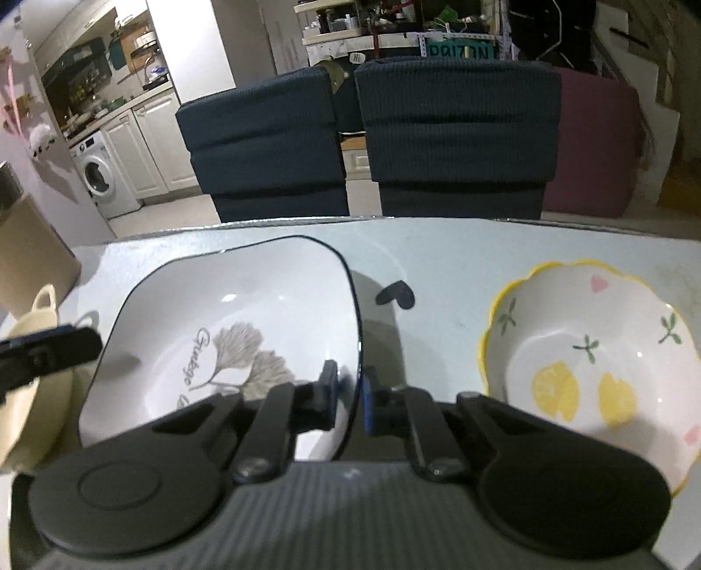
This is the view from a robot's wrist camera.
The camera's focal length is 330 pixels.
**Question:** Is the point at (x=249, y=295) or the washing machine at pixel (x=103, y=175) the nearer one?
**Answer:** The point at (x=249, y=295).

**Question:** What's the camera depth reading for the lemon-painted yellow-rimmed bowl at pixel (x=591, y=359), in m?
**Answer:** ~0.19 meters.

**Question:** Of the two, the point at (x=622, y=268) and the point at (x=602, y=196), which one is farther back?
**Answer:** The point at (x=602, y=196).

